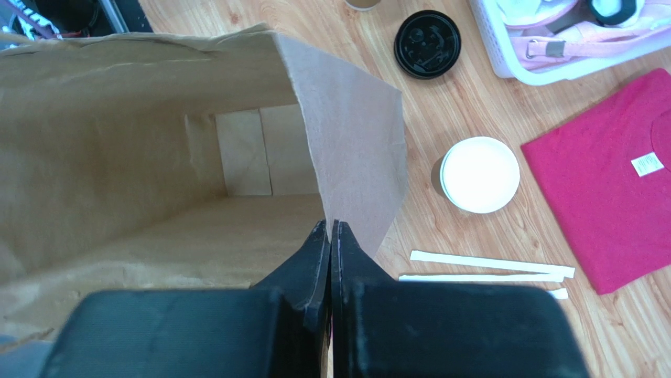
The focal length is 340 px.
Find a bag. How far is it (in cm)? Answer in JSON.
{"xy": [588, 41], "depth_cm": 42.5}
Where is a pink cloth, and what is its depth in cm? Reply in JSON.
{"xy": [609, 202], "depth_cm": 47.7}
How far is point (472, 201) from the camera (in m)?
0.390
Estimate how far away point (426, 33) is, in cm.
47.2
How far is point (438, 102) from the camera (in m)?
0.496
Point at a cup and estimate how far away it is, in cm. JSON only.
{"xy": [476, 171], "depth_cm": 39.0}
